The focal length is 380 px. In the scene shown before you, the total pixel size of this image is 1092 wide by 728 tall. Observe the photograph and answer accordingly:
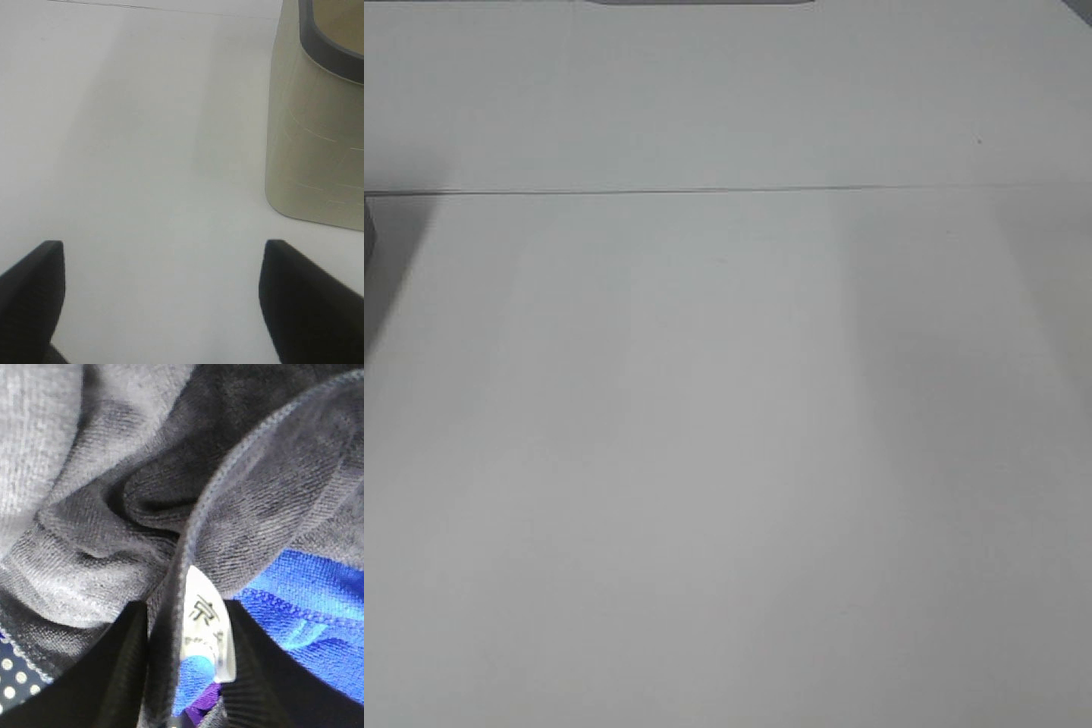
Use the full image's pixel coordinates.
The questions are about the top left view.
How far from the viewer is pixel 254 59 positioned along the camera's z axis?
0.59m

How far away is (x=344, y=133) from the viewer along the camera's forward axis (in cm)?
30.3

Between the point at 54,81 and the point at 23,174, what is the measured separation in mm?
169

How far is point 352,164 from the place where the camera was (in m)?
0.33

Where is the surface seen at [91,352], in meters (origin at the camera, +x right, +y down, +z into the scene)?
(-0.077, 0.144, 0.324)

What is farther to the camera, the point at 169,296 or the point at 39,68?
the point at 39,68

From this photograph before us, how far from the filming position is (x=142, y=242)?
0.39m

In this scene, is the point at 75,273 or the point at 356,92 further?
the point at 75,273

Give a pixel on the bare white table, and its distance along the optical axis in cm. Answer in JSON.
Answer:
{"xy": [110, 152], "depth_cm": 45.7}

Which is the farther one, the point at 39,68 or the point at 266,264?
the point at 39,68

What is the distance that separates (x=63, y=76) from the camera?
1.769 ft

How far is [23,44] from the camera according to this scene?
1.901ft

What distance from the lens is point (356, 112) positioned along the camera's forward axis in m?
0.28

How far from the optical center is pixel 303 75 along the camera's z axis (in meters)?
0.30

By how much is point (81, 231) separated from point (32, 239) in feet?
0.16

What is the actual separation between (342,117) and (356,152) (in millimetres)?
39

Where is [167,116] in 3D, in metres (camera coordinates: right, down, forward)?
(-0.020, -0.087, 0.501)

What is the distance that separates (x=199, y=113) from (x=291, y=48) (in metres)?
0.17
